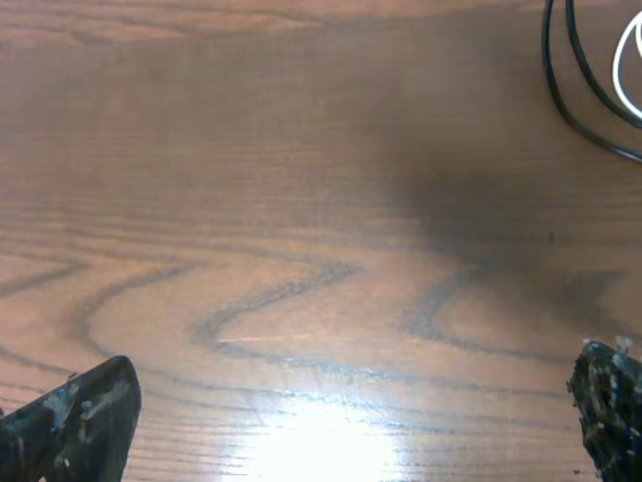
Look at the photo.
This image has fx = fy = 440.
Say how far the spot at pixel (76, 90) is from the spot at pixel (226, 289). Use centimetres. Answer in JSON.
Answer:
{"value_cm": 20.6}
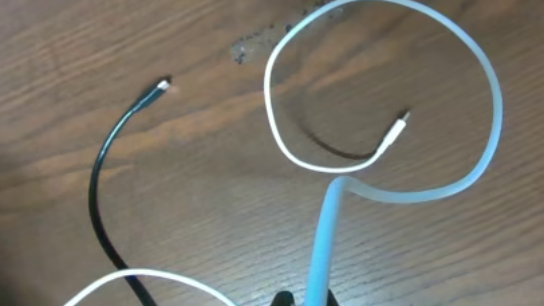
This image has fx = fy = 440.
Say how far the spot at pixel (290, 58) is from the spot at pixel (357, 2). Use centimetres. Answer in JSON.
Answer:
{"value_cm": 5.8}
